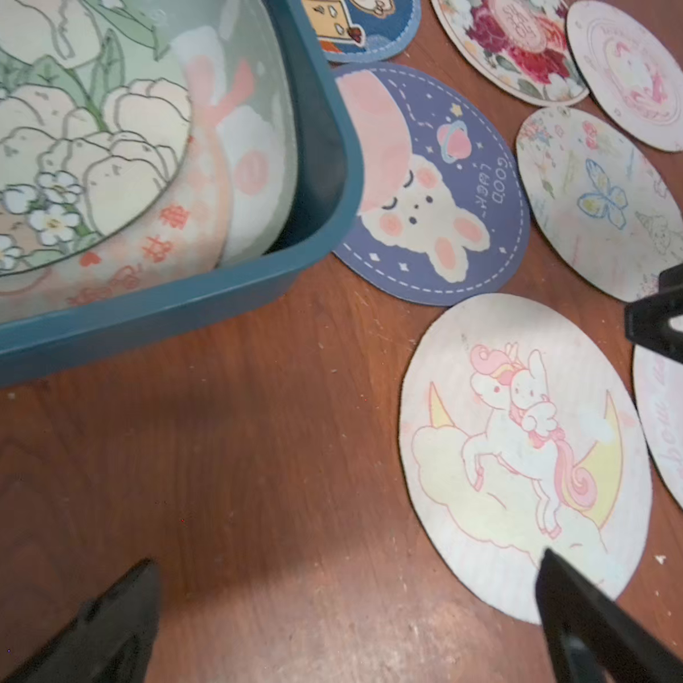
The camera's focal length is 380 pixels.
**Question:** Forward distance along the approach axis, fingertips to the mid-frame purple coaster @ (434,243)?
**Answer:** About 0.186 m

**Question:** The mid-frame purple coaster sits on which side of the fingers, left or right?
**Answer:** Right

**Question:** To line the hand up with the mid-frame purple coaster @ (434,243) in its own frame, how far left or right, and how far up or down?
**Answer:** 0.053 m to the right, 0.034 m up

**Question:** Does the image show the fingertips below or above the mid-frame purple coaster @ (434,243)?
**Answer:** Below

